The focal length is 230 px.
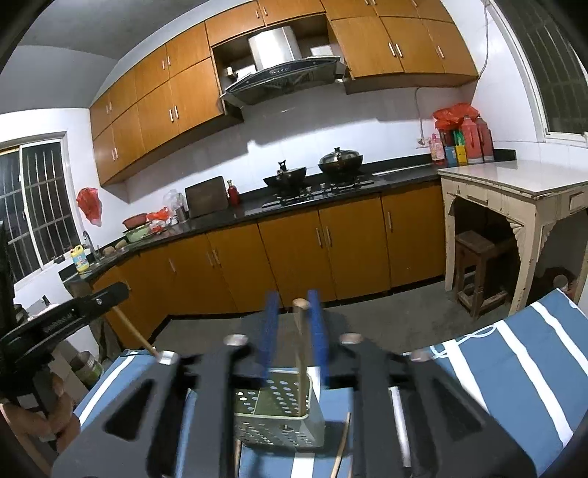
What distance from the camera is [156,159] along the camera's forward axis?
5.873 ft

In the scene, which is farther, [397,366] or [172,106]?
[172,106]

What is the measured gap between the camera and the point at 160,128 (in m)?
1.428

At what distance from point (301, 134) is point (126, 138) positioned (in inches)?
62.32

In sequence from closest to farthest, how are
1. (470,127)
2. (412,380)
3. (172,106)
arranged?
(412,380), (470,127), (172,106)

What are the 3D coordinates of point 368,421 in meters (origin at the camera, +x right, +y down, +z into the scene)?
(0.018, 0.044, 0.039)

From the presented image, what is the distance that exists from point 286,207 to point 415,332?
3.374 ft

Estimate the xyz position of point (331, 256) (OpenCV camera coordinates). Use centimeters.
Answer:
(23.3, 10.9, 138.2)

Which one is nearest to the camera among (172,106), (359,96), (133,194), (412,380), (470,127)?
(412,380)

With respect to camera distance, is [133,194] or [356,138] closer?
[356,138]

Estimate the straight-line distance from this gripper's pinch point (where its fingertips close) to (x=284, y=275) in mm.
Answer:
1354

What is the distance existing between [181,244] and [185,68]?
1391 millimetres

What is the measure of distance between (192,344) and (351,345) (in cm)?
171.7

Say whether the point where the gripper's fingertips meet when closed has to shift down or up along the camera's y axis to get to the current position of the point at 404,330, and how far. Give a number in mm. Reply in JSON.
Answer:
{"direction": "down", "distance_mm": 474}

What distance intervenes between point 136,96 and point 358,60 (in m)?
1.832

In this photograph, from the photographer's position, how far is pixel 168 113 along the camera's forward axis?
1.380 m

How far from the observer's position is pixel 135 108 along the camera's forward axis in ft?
4.527

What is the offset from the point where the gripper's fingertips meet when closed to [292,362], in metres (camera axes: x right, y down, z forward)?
(-0.007, 0.640, 0.980)

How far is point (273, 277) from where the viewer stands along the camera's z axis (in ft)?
4.871

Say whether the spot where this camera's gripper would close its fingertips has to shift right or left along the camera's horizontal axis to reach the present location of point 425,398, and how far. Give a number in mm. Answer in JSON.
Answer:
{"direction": "right", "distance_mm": 36}

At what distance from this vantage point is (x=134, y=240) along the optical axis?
184.4 cm

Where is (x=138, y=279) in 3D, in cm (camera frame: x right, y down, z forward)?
(-128.2, 34.0, 153.1)

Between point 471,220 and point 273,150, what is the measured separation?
1559mm

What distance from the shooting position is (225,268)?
1.509 m

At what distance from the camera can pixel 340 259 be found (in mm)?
1385

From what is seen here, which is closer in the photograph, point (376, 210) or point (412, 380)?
point (412, 380)

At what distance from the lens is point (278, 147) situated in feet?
5.686
